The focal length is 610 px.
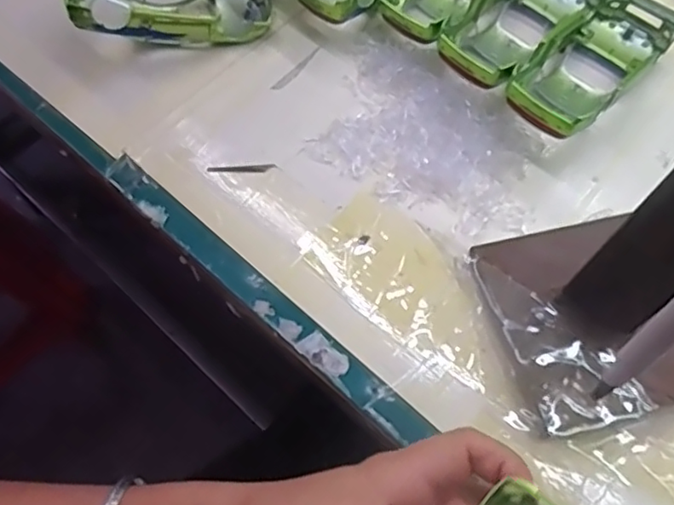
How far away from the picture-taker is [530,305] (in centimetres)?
31.8

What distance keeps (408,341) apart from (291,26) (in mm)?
228

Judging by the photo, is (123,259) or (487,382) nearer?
(487,382)

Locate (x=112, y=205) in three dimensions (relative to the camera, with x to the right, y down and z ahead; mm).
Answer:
(-450, -95, 1202)

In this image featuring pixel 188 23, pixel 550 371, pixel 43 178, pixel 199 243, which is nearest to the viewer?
pixel 550 371

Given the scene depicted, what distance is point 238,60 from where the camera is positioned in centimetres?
39.8

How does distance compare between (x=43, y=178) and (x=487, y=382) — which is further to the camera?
(x=43, y=178)

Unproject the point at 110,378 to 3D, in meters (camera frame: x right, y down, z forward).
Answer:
(-0.486, 0.268, 1.312)

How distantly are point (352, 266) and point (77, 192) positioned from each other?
3.206 ft

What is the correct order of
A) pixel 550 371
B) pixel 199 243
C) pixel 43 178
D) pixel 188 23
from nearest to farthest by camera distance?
pixel 550 371 < pixel 199 243 < pixel 188 23 < pixel 43 178

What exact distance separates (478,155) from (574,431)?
0.157 metres

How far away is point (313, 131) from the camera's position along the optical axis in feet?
1.220

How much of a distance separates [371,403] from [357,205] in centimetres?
11.1

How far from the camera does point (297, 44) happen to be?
0.403 metres

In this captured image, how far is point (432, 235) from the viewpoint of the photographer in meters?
0.346

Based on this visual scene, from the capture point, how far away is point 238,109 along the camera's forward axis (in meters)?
0.378

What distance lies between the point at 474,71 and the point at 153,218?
206 mm

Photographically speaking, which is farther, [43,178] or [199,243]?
[43,178]

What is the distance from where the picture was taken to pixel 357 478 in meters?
0.241

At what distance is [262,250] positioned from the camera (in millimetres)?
336

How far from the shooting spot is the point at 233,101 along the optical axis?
0.381 m

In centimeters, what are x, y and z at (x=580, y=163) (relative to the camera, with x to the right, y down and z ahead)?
(14.5, -5.4, 37.1)

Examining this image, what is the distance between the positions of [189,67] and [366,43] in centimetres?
11.8
